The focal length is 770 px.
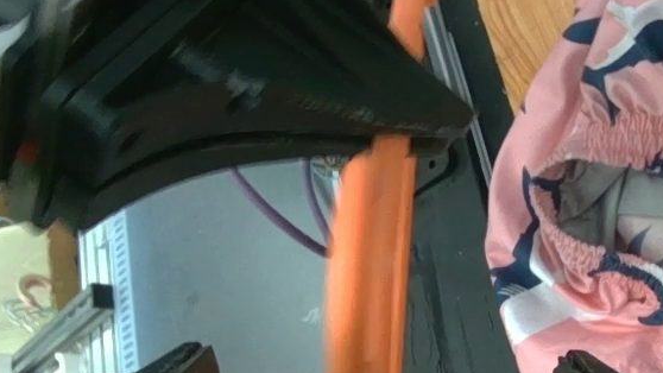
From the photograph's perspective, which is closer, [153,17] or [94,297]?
[153,17]

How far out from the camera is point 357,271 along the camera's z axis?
0.20m

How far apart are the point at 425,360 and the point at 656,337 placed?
0.530ft

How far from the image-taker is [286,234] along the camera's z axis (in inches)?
25.25

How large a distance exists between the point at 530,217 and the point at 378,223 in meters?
0.23

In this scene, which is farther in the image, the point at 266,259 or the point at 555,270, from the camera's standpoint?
the point at 266,259

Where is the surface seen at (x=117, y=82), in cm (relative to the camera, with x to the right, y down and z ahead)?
(-4.7, -2.2, 17.5)

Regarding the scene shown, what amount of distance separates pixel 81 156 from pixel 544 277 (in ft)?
0.94

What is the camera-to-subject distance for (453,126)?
235 mm

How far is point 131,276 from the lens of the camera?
2.790ft

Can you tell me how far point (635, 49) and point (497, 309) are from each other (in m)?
0.18

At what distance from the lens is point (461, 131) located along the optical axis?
0.24 meters

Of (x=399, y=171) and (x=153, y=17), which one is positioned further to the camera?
(x=399, y=171)

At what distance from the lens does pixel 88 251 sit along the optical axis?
94.9cm

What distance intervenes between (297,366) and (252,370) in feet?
0.20

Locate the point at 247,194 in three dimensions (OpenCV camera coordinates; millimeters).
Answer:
(-74, 8, 702)

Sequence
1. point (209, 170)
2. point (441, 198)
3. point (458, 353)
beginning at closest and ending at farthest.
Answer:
point (209, 170)
point (458, 353)
point (441, 198)

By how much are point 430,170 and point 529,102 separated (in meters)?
0.11

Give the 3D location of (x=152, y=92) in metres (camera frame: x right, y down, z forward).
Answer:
(-0.042, -0.022, 0.189)

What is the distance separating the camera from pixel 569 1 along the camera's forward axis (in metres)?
0.47

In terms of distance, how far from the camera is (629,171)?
0.39 metres

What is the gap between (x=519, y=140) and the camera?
1.395 ft

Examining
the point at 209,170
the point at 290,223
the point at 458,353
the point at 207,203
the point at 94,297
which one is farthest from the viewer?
the point at 94,297
